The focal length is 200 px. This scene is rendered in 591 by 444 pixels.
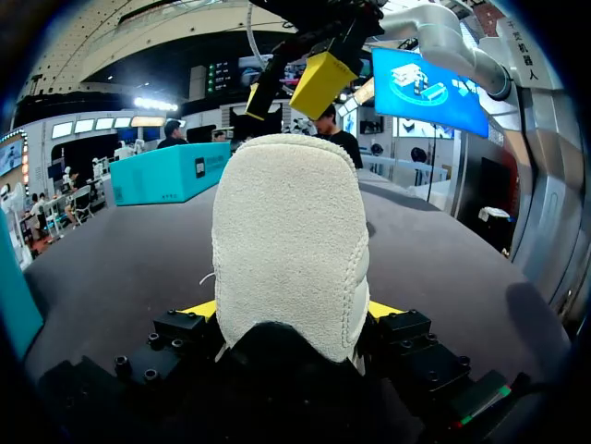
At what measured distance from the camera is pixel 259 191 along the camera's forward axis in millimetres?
63

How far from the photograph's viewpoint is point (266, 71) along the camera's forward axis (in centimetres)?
14.9

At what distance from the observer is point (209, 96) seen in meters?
4.479

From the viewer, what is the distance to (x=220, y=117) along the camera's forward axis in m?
4.776

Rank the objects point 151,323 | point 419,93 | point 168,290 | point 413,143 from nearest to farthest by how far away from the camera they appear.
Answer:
point 151,323 < point 168,290 < point 419,93 < point 413,143

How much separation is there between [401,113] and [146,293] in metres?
1.718

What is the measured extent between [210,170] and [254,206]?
0.568 meters

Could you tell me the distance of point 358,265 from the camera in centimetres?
6.3

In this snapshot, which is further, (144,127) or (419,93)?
(144,127)

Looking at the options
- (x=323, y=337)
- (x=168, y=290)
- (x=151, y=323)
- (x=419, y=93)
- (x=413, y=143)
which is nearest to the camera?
(x=323, y=337)

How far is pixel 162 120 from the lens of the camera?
4.425 m

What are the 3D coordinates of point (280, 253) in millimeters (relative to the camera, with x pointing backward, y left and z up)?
(-62, 4, -9)

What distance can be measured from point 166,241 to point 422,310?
1.054ft

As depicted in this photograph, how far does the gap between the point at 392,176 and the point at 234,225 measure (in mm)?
4416

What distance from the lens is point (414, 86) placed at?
1.026m

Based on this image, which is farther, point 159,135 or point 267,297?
point 159,135

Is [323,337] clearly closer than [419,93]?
Yes

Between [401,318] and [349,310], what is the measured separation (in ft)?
0.103

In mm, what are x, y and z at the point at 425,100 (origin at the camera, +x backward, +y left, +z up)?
(-1034, -1038, 995)

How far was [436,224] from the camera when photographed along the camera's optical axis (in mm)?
309

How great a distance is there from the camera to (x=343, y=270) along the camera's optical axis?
0.061 metres

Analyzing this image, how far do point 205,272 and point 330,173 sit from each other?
17.5 cm

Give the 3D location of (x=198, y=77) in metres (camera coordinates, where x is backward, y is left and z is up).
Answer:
(-4.155, 2.943, 4.596)
